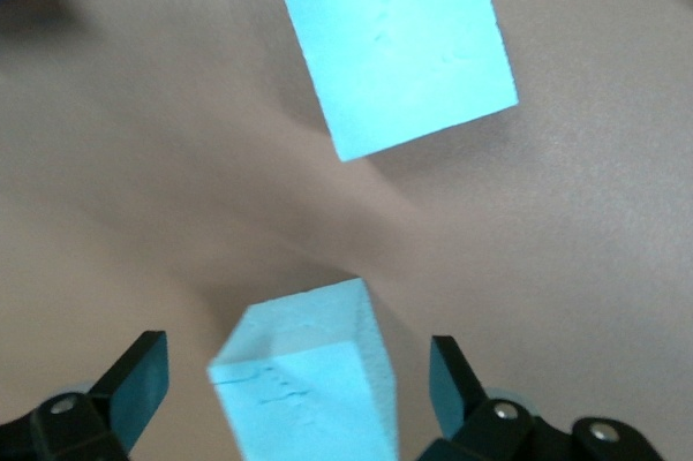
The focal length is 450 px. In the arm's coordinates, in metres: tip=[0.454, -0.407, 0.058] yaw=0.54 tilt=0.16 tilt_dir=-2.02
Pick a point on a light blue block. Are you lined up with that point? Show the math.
Light blue block: at (307, 380)
Going straight down, the gripper lands at: (305, 341)
Offset right in the picture ≈ 0.001 m
Offset up in the picture ≈ -0.014 m
Picture right, in the arm's axes = (cos(yaw), sin(yaw)) = (cos(0.54), sin(0.54)) = (0.858, 0.514)
Picture up, in the arm's axes = (-sin(yaw), cos(yaw)) = (-0.514, 0.858)
Move = offset right × picture right + offset up × picture up = 0.001 × (0.858, 0.514) + (-0.014) × (-0.514, 0.858) = (0.008, -0.011) m
Target = tip + move = (0.454, -0.407) + (0.008, -0.011) = (0.462, -0.418) m
Distance to move = √(0.008² + (-0.011)²) = 0.014 m
Lined up (within 0.02 m)? 0.014 < 0.02, so yes
